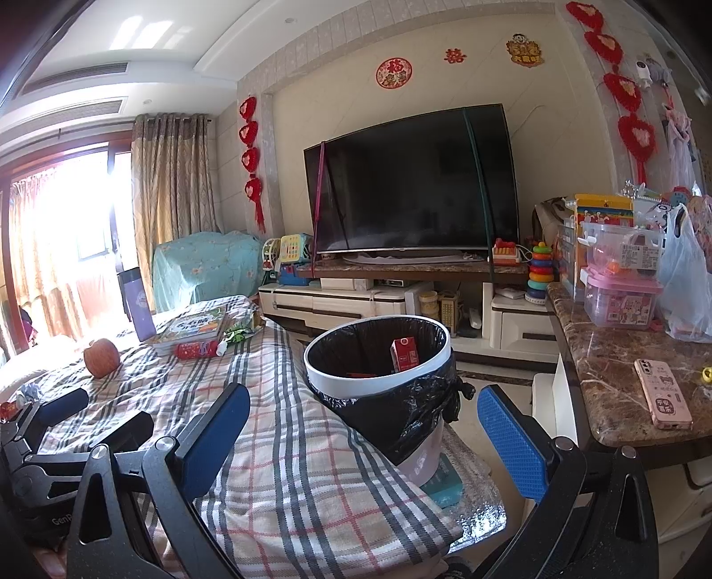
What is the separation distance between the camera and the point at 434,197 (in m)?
1.210

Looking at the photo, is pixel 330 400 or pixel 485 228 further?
pixel 485 228

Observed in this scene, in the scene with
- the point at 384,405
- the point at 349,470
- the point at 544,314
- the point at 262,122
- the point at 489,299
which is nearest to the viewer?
the point at 349,470

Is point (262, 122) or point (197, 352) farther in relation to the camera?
point (262, 122)

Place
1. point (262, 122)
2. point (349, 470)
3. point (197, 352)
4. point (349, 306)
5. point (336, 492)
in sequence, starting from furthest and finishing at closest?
point (262, 122), point (349, 306), point (197, 352), point (349, 470), point (336, 492)

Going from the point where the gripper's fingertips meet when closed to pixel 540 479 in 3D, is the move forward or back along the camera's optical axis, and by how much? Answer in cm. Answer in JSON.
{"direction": "back", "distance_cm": 7.4}

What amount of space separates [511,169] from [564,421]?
3.305 ft

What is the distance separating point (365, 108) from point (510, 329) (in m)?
1.534

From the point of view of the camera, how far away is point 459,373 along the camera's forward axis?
112.4 centimetres

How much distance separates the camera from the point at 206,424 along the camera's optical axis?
7.4 cm

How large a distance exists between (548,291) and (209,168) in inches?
122.95

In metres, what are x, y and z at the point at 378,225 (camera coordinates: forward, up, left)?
(1.455, 0.442, -0.089)

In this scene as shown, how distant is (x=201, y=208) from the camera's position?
2367 millimetres

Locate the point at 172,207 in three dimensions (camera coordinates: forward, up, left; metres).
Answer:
(2.075, 0.959, 1.837)

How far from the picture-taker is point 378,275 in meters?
1.321

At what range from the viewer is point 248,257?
191.2 centimetres

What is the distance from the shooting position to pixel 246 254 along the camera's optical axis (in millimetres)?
1914

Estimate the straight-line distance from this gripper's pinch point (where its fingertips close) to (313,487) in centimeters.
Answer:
12.7

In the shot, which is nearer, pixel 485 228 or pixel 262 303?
pixel 485 228

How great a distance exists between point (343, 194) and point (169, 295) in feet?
5.244

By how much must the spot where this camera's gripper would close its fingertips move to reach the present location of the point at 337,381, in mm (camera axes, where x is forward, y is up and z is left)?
(160, -45, 27)

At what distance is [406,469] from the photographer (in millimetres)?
326

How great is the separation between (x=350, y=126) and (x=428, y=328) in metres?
1.649

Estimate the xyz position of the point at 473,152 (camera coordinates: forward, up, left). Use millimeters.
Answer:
(1003, 678, -492)

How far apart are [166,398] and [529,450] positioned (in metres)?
0.414

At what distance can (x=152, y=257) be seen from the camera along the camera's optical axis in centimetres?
194.9

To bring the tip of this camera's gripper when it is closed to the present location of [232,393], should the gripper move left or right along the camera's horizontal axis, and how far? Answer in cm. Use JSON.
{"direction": "left", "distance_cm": 5.1}
